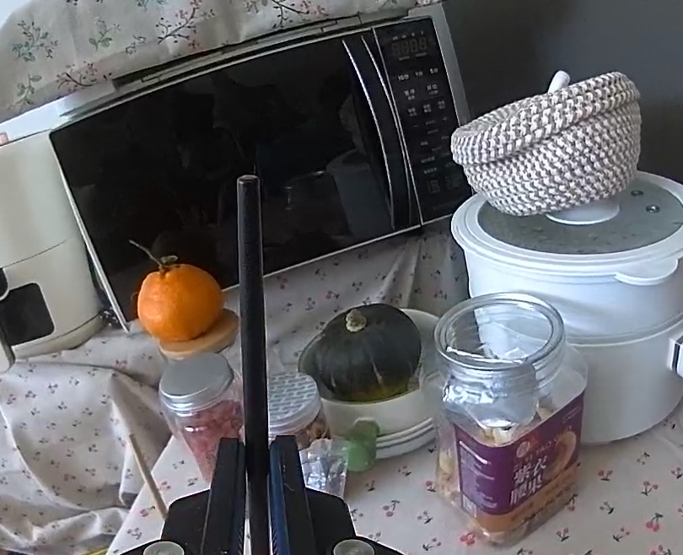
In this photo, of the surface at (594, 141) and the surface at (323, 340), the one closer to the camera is the surface at (594, 141).
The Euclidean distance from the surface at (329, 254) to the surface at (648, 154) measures 400 millimetres.
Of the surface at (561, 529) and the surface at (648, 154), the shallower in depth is the surface at (561, 529).
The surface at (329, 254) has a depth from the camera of 601 millimetres.
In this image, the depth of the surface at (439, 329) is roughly 337 millimetres.
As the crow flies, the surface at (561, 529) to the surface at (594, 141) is 283 millimetres.
